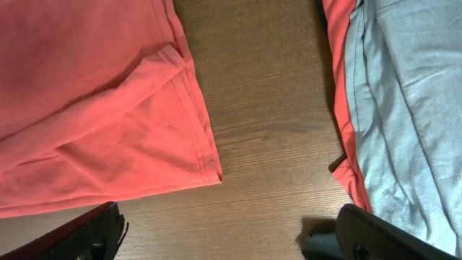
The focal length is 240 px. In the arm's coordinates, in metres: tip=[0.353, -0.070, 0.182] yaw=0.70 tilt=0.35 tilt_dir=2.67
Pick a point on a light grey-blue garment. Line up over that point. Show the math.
Light grey-blue garment: at (403, 47)
Where the gripper would land: (252, 142)
Error right in the image: about 0.131 m
Error up in the image: about 0.095 m
Image right, in the arm's axes = (cos(yaw), sin(yaw)) = (cos(0.70), sin(0.70)) = (0.765, 0.644)
Image up, in the arm's axes = (-sin(yaw), cos(yaw)) = (-0.644, 0.765)
Move = error right * image right + error up * image up = 0.131 * (0.765, 0.644) + 0.095 * (-0.644, 0.765) = (0.039, 0.157) m
Target = tip + move = (0.353, -0.070) + (0.039, 0.157) = (0.392, 0.087) m
Distance to move = sqrt(0.039^2 + 0.157^2) = 0.162 m
Lined up before moving (within 0.02 m)? 0.162 >= 0.02, so no
